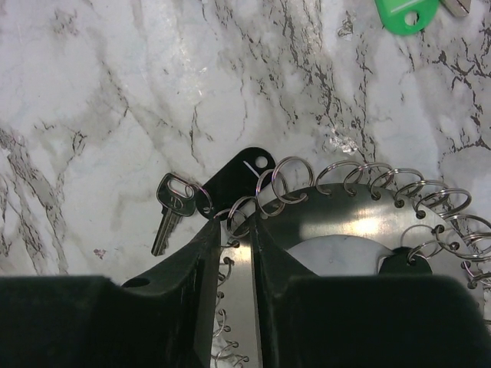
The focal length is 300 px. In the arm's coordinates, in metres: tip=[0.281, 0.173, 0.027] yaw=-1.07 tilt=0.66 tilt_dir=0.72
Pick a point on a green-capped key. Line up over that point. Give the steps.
Green-capped key: at (391, 15)
Going straight down, the gripper lands at: (239, 217)
Offset right in the picture ≈ 0.068 m
Offset up in the picture ≈ 0.094 m
Picture right, in the arm's axes = (cos(yaw), sin(yaw)) = (cos(-1.07), sin(-1.07)) = (0.480, -0.877)
Picture up, in the arm's axes = (-sin(yaw), cos(yaw)) = (0.877, 0.480)
Move = offset right * picture right + offset up * picture up = 0.068 * (0.480, -0.877) + 0.094 * (0.877, 0.480) = (0.115, -0.015) m
Goal = tip + move = (0.281, 0.173) + (0.115, -0.015) = (0.396, 0.158) m
Distance to move = sqrt(0.115^2 + (-0.015)^2) = 0.116 m
Lined up to begin with (within 0.02 m)? 0.116 >= 0.02, so no
